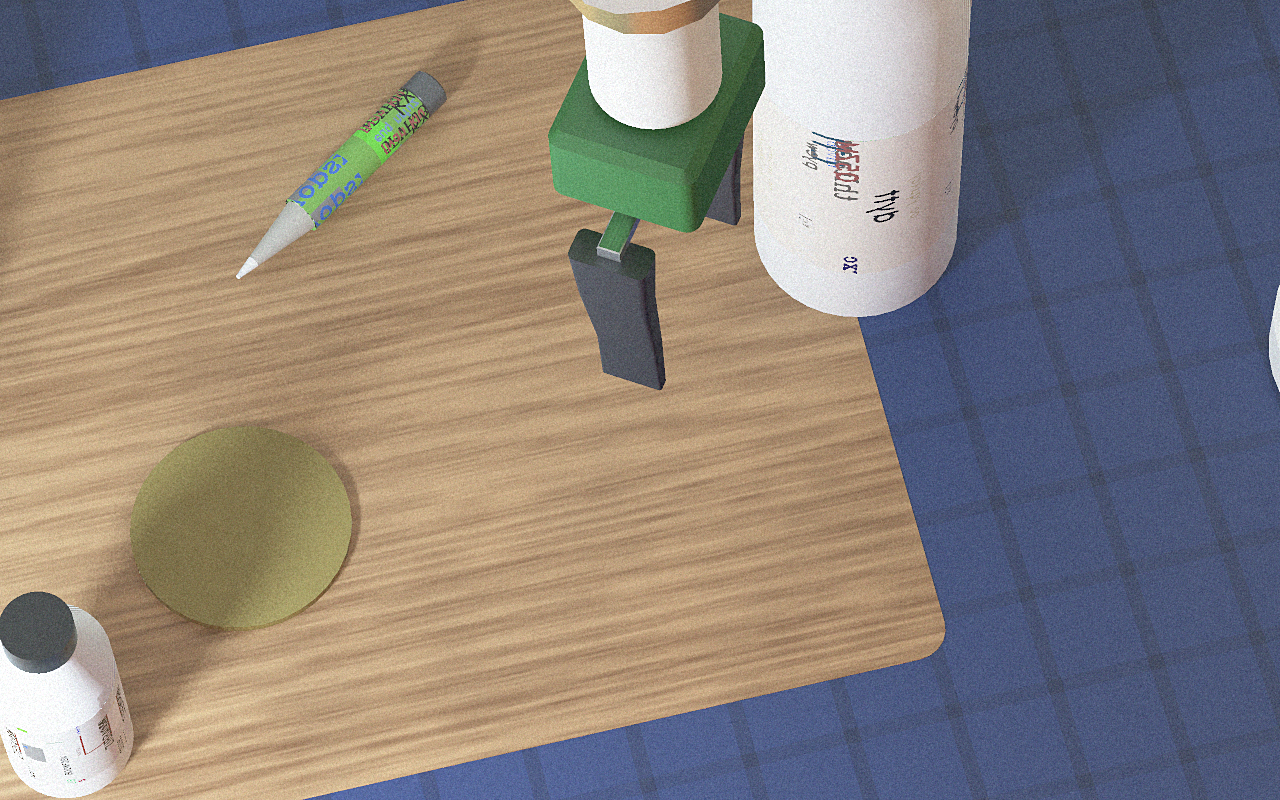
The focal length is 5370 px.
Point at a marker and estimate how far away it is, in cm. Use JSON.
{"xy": [351, 165], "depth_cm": 232.5}
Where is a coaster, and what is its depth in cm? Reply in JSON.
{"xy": [241, 528], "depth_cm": 226.4}
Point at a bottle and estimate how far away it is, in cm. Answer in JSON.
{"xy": [60, 698], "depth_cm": 213.9}
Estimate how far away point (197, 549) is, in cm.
226.0
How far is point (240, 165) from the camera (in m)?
2.346
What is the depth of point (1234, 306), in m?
2.305
